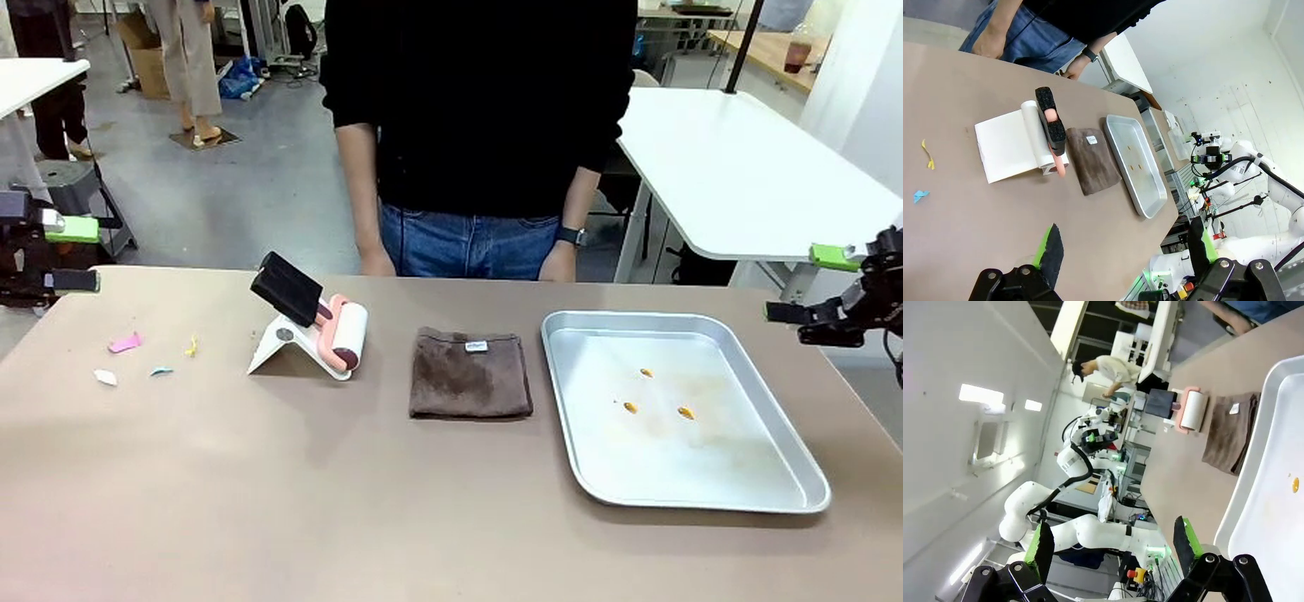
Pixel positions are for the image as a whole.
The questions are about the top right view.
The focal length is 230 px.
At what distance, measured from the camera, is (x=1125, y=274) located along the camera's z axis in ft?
1.751

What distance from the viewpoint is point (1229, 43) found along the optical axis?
300.0 cm

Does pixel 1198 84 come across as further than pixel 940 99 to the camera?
Yes

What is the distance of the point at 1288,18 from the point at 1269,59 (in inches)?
32.68

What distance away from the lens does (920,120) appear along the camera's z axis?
0.883 feet

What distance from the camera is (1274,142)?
2.812 metres

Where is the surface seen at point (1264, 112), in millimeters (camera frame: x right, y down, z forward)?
(2366, -566, 2852)

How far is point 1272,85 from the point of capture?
2746 millimetres

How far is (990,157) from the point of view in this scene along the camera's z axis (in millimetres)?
345

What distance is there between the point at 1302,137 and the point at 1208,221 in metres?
2.088

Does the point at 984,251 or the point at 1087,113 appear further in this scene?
the point at 1087,113

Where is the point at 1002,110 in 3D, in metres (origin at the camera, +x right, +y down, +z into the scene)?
(-0.195, -0.079, 0.421)

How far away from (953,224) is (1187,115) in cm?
361.5

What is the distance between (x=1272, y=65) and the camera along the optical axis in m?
2.707

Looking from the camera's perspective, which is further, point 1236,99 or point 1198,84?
point 1198,84

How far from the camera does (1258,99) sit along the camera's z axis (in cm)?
288.1

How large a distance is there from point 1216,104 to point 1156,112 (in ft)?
5.483
